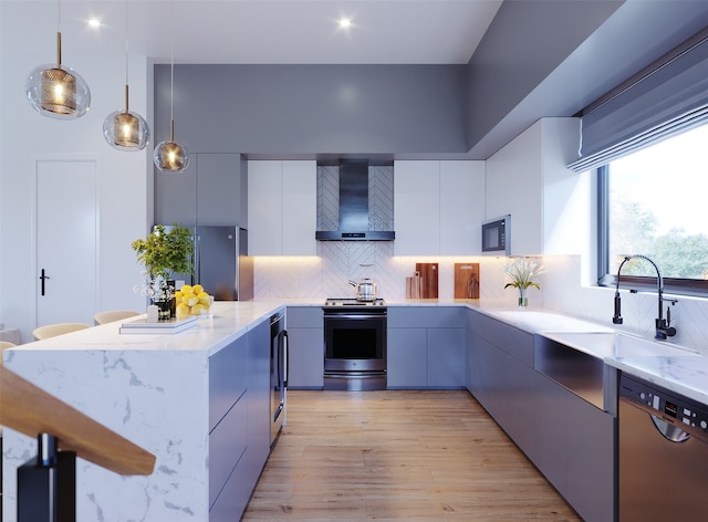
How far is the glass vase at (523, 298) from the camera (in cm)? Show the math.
Edge pixels: (523, 287), (523, 307)
Actual span ≈ 18.3 cm
Span in the image = 307 − 287 = 20 px
Focal length ≈ 400 px
Depth = focal length × actual span ÷ span in the image = 400 × 18.3 ÷ 20 = 366.0 cm
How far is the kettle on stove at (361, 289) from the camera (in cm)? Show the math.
Edge pixels: (349, 284), (376, 284)
Actual span ≈ 28.6 cm
Span in the image = 376 − 349 = 27 px
Depth = focal length × actual span ÷ span in the image = 400 × 28.6 ÷ 27 = 423.7 cm
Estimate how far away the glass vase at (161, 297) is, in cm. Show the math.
Edge pixels: (162, 280), (162, 319)
Actual span ≈ 20.1 cm
Span in the image = 319 − 280 = 39 px
Depth = focal length × actual span ÷ span in the image = 400 × 20.1 ÷ 39 = 206.2 cm
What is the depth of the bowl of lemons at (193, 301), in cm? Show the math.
Edge pixels: (175, 299), (212, 299)
Actual span ≈ 22.9 cm
Span in the image = 212 − 175 = 37 px
Depth = focal length × actual span ÷ span in the image = 400 × 22.9 ÷ 37 = 247.6 cm
